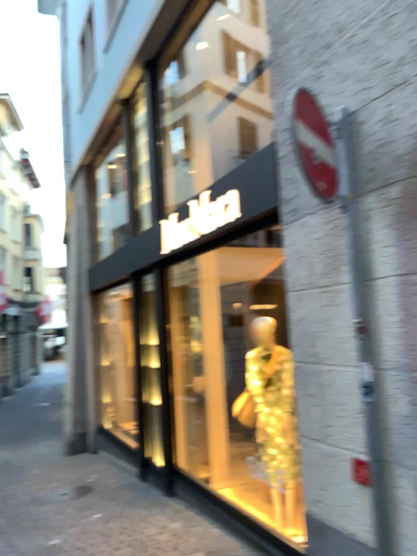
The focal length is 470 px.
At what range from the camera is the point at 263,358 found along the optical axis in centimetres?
444

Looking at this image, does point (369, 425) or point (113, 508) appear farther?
point (113, 508)

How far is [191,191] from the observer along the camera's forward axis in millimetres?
4777

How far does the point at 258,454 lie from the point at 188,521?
2.82ft

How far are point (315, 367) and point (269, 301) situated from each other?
175 cm

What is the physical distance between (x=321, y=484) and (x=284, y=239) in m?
1.45

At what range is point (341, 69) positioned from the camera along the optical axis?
247 centimetres

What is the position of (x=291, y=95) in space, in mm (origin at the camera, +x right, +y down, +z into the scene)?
(507, -1072, 2840)

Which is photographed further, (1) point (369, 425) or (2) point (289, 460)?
(2) point (289, 460)

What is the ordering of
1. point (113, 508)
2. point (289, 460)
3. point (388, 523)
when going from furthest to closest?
point (113, 508) > point (289, 460) > point (388, 523)

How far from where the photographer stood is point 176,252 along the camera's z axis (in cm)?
453

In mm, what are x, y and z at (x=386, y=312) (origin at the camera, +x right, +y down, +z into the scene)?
(848, 193, 2213)

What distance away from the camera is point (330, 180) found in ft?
7.62

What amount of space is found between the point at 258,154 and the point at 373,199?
3.64 ft

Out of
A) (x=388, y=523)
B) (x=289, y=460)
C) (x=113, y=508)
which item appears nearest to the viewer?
(x=388, y=523)

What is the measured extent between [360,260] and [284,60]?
56.2 inches

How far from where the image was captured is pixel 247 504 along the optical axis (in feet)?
13.6

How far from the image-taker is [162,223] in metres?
4.88

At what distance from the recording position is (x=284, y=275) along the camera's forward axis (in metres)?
2.95

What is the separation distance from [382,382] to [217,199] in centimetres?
204

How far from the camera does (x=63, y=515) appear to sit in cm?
462

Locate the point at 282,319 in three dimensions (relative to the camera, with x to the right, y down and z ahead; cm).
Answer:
(68, 43, 426)
